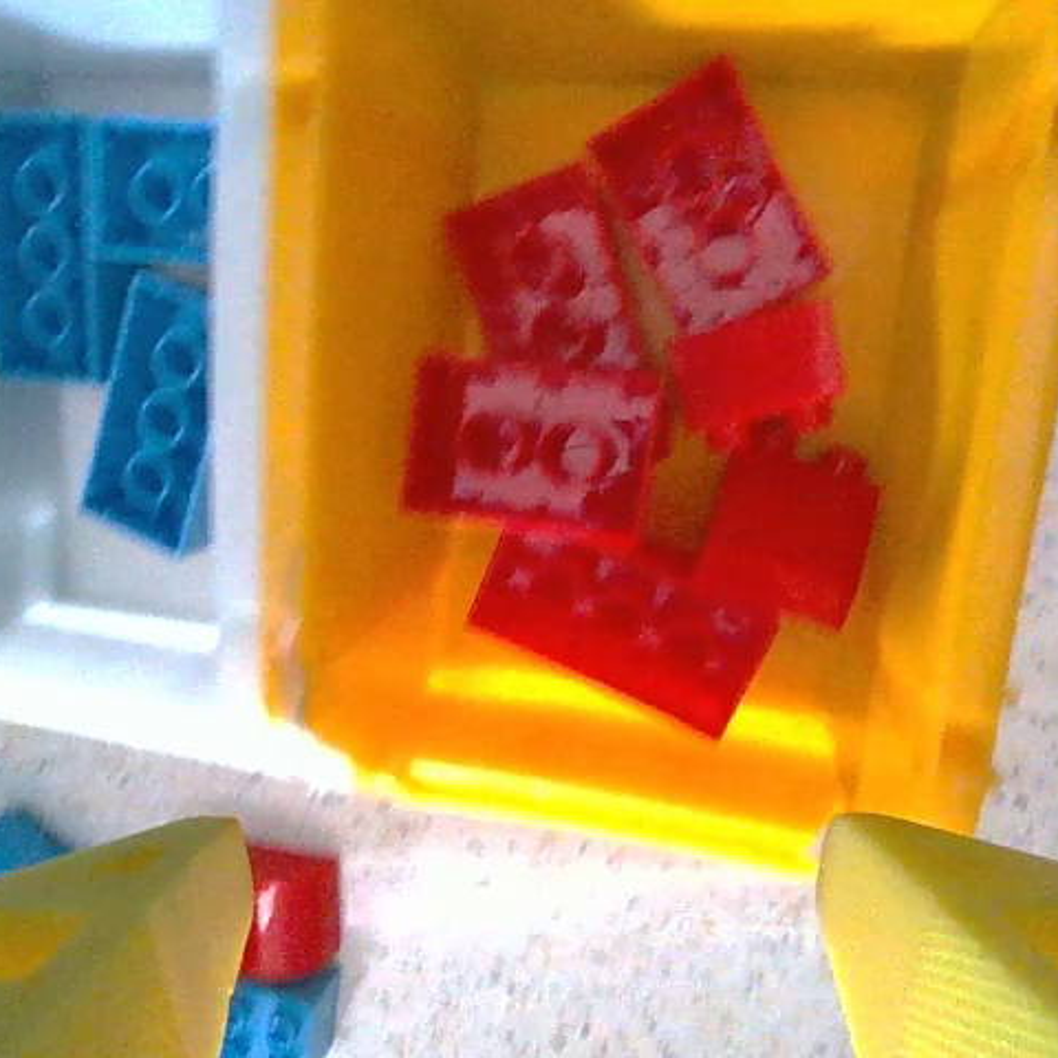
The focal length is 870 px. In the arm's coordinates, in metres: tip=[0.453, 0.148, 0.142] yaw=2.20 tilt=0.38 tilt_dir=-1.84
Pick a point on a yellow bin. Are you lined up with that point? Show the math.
Yellow bin: pixel (944, 126)
Where the gripper would land: (641, 618)
Error right in the picture ≈ 0.057 m
Error up in the picture ≈ 0.099 m
Picture right, in the arm's axes = (cos(yaw), sin(yaw)) = (cos(2.20), sin(2.20)) = (-0.589, 0.808)
Picture up, in the arm's axes = (-sin(yaw), cos(yaw)) = (-0.808, -0.589)
Move = error right × picture right + error up × picture up = 0.057 × (-0.589, 0.808) + 0.099 × (-0.808, -0.589) = (-0.114, -0.012) m
New position = tip + move = (0.453, 0.148) + (-0.114, -0.012) = (0.339, 0.136) m
Length of the move = √((-0.114)² + (-0.012)²) = 0.115 m
Lined up (within 0.02 m)? 0.115 ≥ 0.02, so no
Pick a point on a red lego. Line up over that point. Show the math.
Red lego: pixel (728, 243)
Where the gripper would land: (641, 618)
Error right in the picture ≈ 0.018 m
Error up in the picture ≈ 0.079 m
Picture right, in the arm's axes = (cos(yaw), sin(yaw)) = (cos(2.20), sin(2.20)) = (-0.589, 0.808)
Picture up, in the arm's axes = (-sin(yaw), cos(yaw)) = (-0.808, -0.589)
Move = error right × picture right + error up × picture up = 0.018 × (-0.589, 0.808) + 0.079 × (-0.808, -0.589) = (-0.074, -0.032) m
New position = tip + move = (0.453, 0.148) + (-0.074, -0.032) = (0.379, 0.116) m
Length of the move = √((-0.074)² + (-0.032)²) = 0.081 m
Lined up before the move (within 0.02 m)? 0.081 ≥ 0.02, so no
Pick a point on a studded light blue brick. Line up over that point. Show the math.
Studded light blue brick: pixel (146, 486)
Where the gripper would land: (641, 618)
Error right in the picture ≈ -0.125 m
Error up in the picture ≈ 0.028 m
Picture right, in the arm's axes = (cos(yaw), sin(yaw)) = (cos(2.20), sin(2.20)) = (-0.589, 0.808)
Picture up, in the arm's axes = (-sin(yaw), cos(yaw)) = (-0.808, -0.589)
Move = error right × picture right + error up × picture up = -0.125 × (-0.589, 0.808) + 0.028 × (-0.808, -0.589) = (0.051, -0.117) m
New position = tip + move = (0.453, 0.148) + (0.051, -0.117) = (0.504, 0.031) m
Length of the move = √(0.051² + (-0.117)²) = 0.128 m
Lined up before the move (within 0.02 m)? 0.128 ≥ 0.02, so no
